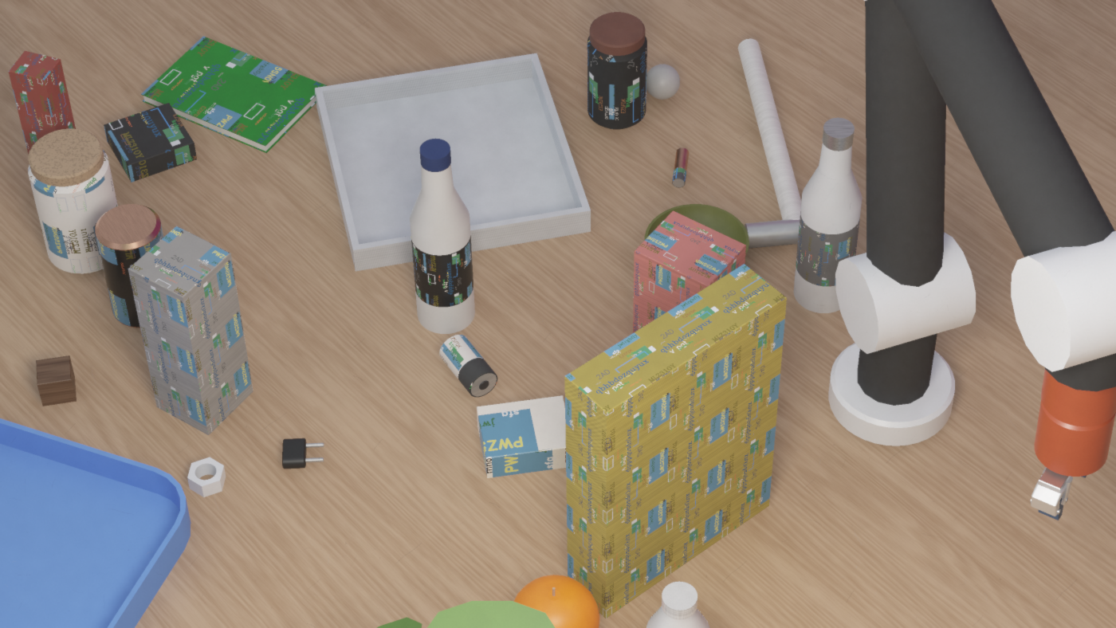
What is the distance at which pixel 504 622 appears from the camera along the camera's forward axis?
1763 millimetres

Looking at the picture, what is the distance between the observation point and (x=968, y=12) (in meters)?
1.919

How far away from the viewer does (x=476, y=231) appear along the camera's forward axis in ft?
8.096

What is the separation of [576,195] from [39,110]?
57.3cm

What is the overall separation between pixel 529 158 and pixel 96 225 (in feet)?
1.638

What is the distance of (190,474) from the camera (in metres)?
2.258

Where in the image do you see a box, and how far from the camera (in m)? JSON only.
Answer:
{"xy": [523, 436], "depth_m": 2.268}

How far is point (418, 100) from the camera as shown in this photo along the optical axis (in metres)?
2.652

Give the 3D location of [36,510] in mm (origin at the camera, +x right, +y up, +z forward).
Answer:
(-503, -189, 2248)

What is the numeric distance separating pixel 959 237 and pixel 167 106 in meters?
0.888

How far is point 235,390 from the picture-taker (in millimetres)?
2323

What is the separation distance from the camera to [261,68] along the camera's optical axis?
105.57 inches

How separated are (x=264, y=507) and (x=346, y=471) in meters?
0.088

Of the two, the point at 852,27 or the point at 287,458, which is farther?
the point at 852,27

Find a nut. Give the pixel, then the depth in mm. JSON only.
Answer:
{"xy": [206, 469], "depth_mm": 2275}

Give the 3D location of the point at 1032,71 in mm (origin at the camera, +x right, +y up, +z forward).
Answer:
(545, 279, 2678)

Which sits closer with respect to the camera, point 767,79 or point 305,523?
point 305,523

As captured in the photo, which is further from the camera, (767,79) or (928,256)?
(767,79)

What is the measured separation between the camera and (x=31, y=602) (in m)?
2.172
